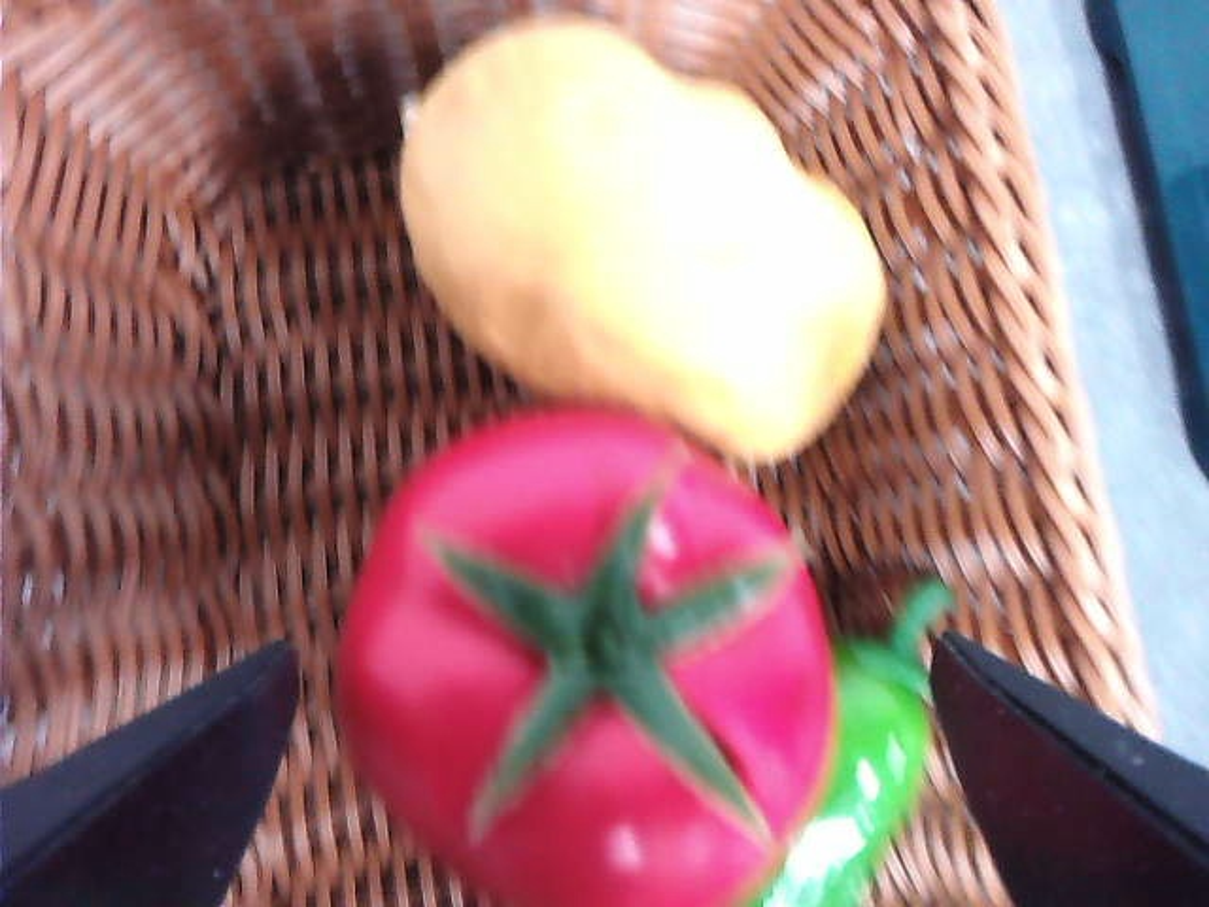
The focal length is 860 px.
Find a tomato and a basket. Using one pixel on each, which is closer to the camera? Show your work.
Tomato: pixel (586, 666), depth ≈ 12.1 cm
Basket: pixel (233, 359), depth ≈ 18.8 cm
Depths: 12.1 < 18.8
Closer to the camera: tomato
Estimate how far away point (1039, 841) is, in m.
0.096
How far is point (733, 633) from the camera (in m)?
0.127
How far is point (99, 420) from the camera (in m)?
0.157
